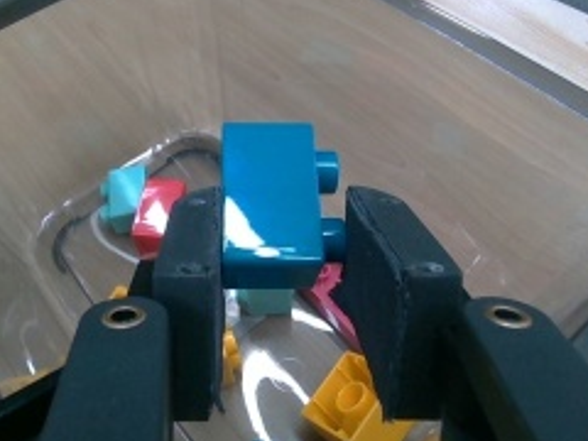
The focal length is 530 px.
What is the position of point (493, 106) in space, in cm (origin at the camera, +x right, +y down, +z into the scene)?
(5.9, -3.4, 16.3)

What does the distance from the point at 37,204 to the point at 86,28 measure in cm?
10.3

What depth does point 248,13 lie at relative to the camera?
22.8cm

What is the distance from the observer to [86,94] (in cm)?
25.3

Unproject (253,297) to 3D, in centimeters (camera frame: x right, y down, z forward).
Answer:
(-1.9, 3.4, 24.0)

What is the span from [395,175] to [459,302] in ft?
0.502

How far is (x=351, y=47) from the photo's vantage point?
0.198m

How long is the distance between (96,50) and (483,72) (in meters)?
0.174

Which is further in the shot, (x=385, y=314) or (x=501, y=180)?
(x=501, y=180)

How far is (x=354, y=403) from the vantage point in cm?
20.1

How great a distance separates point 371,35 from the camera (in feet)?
0.617

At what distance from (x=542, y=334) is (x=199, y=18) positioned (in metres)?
0.226

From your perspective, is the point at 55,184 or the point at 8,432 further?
the point at 55,184

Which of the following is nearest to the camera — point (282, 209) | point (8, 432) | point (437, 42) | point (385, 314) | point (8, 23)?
point (8, 432)

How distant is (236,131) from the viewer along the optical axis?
0.408ft

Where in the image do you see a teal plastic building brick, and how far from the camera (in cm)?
(270,207), 10.5 cm

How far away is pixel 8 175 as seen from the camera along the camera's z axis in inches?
9.85

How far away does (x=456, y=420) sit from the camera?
75mm
